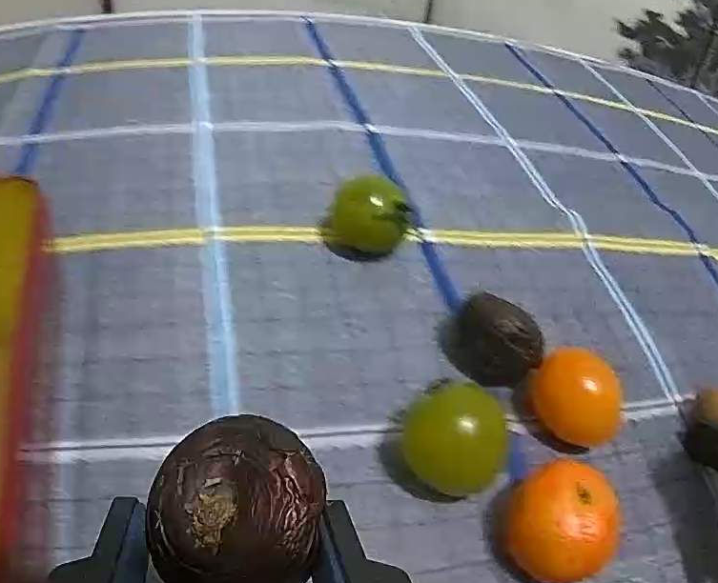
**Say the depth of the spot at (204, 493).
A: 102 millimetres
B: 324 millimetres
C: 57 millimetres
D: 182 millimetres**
A

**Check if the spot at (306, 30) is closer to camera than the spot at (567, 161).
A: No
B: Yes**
A

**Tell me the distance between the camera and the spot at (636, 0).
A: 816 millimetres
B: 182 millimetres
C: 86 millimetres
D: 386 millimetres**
A

